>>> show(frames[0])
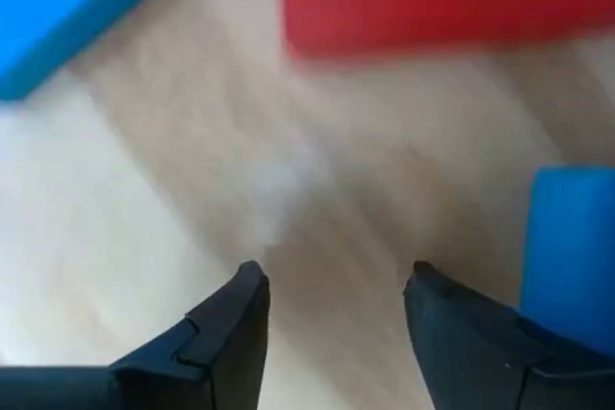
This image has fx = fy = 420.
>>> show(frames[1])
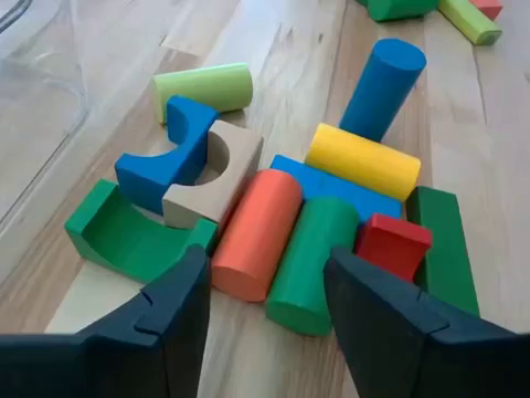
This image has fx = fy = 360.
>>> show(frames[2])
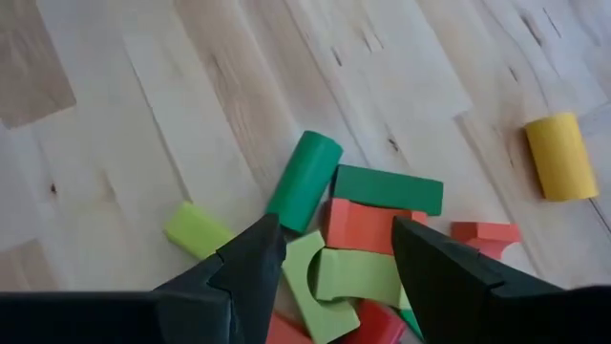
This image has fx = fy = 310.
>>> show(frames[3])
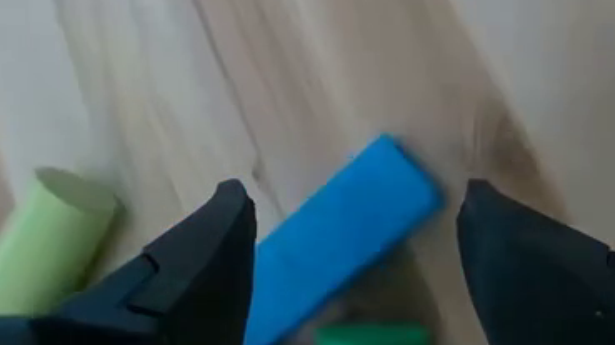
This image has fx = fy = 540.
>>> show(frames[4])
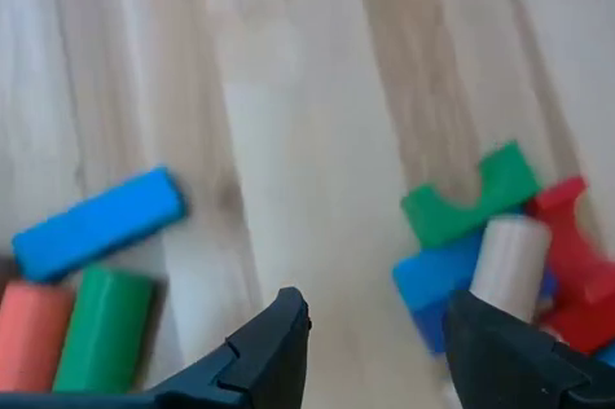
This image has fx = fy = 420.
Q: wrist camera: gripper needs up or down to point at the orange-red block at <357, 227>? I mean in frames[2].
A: down
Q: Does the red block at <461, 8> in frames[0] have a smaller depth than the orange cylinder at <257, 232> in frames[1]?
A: yes
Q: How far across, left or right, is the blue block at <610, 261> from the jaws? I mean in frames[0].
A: right by 0.048 meters
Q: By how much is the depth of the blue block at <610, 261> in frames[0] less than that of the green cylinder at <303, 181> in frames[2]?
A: 0.112 meters
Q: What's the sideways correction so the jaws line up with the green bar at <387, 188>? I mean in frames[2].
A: right by 0.039 meters
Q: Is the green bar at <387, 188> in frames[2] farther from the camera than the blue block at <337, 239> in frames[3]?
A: yes
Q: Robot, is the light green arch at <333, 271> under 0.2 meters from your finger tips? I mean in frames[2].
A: yes
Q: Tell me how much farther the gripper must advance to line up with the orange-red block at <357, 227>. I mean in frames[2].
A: ~0.078 meters
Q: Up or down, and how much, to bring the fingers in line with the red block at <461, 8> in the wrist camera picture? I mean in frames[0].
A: up by 0.066 meters
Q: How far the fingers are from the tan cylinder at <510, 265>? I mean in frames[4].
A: ~0.103 meters
